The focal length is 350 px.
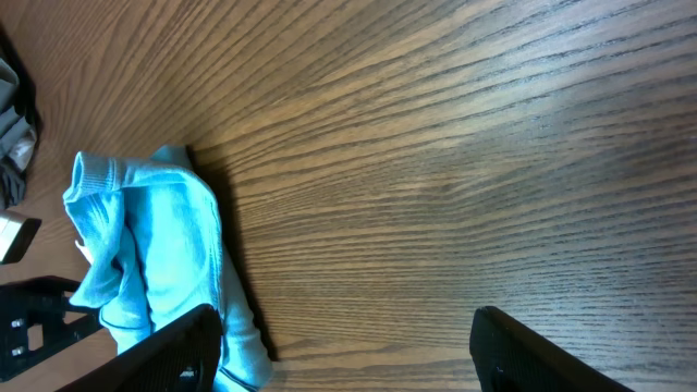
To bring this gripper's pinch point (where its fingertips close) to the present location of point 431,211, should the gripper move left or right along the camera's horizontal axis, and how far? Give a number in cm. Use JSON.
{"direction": "right", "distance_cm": 4.5}

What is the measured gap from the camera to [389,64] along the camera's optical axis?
17.4 cm

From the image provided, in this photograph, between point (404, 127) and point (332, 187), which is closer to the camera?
point (404, 127)

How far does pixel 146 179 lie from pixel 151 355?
0.199 meters

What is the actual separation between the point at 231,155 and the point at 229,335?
13.1cm

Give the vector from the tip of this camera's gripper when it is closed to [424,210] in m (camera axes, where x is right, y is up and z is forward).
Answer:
(0.041, 0.026, 0.089)

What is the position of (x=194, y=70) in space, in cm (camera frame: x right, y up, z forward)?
(-10.9, 9.0, 25.3)

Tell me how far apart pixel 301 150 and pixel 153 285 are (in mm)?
168

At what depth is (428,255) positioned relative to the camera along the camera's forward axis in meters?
0.190

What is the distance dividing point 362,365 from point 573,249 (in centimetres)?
15.3

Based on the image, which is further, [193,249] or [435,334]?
[193,249]

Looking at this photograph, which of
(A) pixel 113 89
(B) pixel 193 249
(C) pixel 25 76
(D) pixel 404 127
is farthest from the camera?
(C) pixel 25 76

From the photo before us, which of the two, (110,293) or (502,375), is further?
(110,293)

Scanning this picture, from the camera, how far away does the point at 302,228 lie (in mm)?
235

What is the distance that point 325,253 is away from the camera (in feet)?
0.754

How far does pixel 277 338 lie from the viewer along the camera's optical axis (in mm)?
282

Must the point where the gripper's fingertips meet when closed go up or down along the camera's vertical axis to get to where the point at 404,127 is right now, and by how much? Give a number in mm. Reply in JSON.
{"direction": "up", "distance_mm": 68}

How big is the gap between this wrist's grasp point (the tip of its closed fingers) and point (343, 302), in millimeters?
142

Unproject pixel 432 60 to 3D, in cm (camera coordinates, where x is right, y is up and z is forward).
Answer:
(4.0, 6.2, 16.3)

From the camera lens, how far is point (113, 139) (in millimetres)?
343

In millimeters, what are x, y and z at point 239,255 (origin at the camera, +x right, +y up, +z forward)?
(-85, -48, 281)

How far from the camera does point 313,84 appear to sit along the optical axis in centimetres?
20.1

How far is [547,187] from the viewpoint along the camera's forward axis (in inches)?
5.92

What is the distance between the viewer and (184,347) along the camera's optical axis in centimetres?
7.5

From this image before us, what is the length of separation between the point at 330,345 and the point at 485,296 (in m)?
0.122

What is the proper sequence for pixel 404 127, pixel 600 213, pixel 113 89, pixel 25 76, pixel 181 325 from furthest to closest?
pixel 25 76, pixel 113 89, pixel 404 127, pixel 600 213, pixel 181 325

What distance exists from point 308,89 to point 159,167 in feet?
0.382
